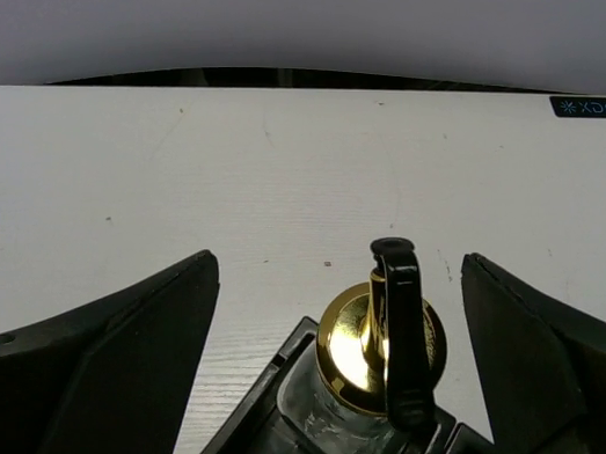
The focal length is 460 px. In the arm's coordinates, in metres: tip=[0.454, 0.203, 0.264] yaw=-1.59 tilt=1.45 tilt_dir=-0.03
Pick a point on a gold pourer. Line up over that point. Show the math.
Gold pourer: at (406, 338)
Spot straight below the gripper: (332, 400)
Offset right in the picture: about 0.014 m
Offset up in the picture: about -0.037 m (as if seen from straight overhead; perspective puts the point's pixel above the landing spot)
Picture right, in the arm's axes = (cos(yaw), sin(yaw)) = (cos(-1.59), sin(-1.59)) = (-0.019, -1.000)
Picture up, in the arm's axes = (-sin(yaw), cos(yaw)) = (1.000, -0.019)
Move = offset right * picture right + offset up * picture up = 0.014 * (-0.019, -1.000) + (-0.037) * (1.000, -0.019) = (-0.037, -0.013) m
Target = tip + move = (0.454, 0.203) + (-0.037, -0.013) = (0.417, 0.190) m
Length of the move = sqrt((-0.037)^2 + (-0.013)^2) = 0.039 m
Already lined up (within 0.02 m)? 0.039 >= 0.02, so no
